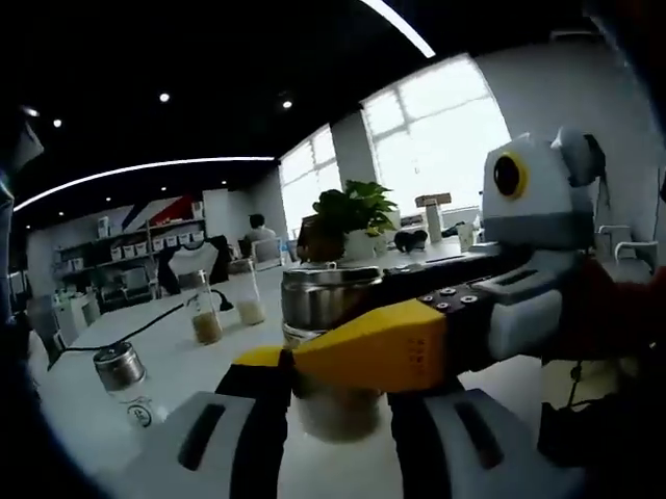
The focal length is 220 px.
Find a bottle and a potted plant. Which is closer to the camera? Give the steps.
Bottle: pixel (248, 301), depth ≈ 36.3 cm
Potted plant: pixel (350, 217), depth ≈ 96.6 cm
Depths: 36.3 < 96.6
Answer: bottle
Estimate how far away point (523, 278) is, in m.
0.064
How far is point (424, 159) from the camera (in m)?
2.242
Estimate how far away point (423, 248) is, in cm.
86.5
